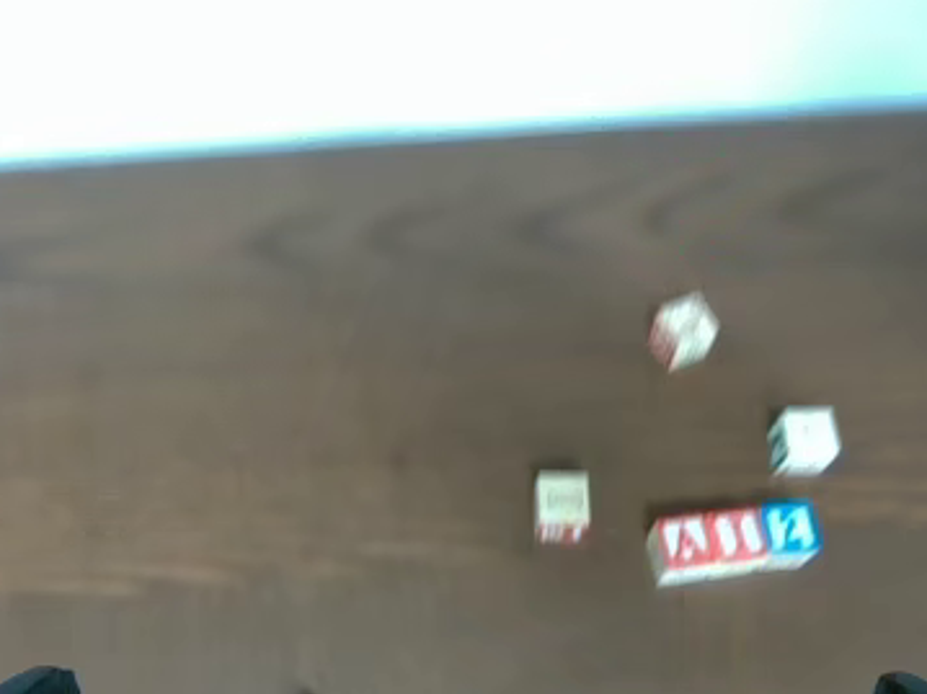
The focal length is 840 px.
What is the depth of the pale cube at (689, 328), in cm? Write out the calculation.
Actual span: about 4.5 cm
Opposite edges: (651, 348), (713, 316)
Span in the image = sqrt((713 - 651)^2 + (348 - 316)^2) = 70 px
Distance = focal length * actual span / span in the image = 840 * 4.5 / 70 = 54.0 cm
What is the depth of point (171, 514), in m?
0.52
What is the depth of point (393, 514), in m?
0.52
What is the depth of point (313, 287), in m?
0.59
